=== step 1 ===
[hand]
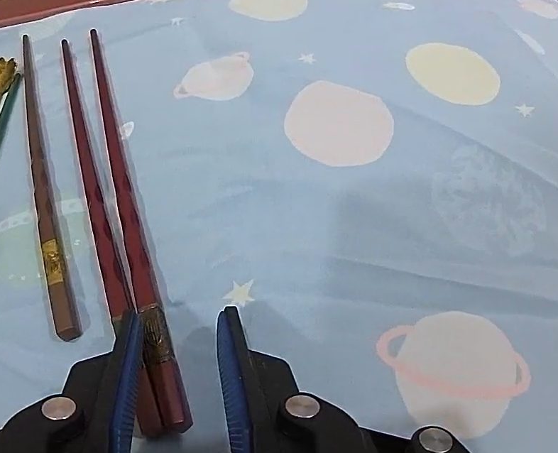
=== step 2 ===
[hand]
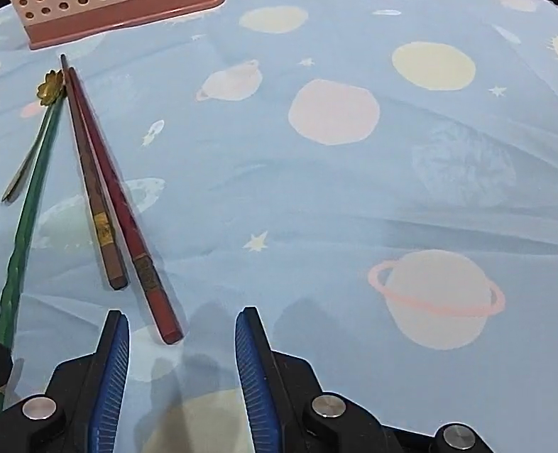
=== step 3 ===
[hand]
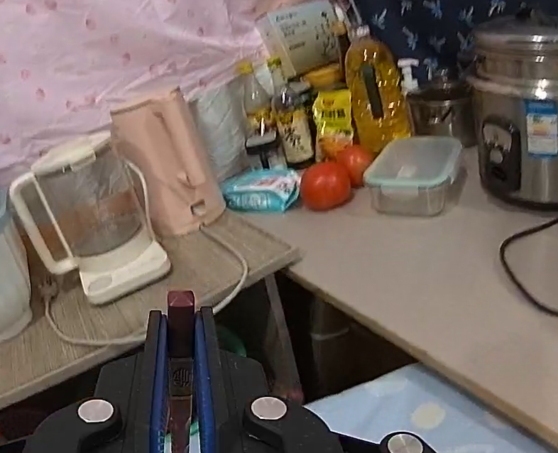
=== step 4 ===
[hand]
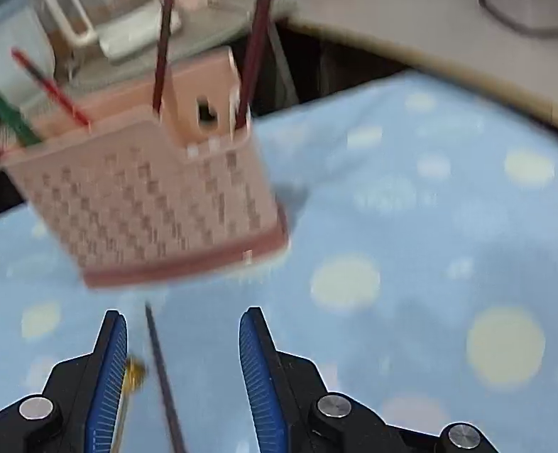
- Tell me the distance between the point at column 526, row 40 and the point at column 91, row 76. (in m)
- Approximately 0.634 metres
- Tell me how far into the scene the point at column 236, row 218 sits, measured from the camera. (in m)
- Approximately 0.322 metres
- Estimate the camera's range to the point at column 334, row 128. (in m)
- Approximately 0.453 metres
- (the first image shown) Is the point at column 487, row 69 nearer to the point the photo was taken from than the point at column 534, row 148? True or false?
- False
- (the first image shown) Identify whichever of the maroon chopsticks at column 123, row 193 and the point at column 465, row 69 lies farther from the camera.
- The point at column 465, row 69
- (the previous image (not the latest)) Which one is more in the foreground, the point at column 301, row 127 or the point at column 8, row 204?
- The point at column 8, row 204
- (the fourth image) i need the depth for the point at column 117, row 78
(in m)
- Approximately 0.588 metres
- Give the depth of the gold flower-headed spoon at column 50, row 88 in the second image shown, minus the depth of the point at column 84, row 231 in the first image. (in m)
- 0.106 metres
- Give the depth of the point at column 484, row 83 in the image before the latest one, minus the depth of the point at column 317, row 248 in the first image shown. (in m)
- 0.417 metres
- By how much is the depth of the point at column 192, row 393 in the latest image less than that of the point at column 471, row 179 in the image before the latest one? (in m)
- 0.468 metres
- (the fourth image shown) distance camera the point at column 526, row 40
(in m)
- Approximately 0.426 metres
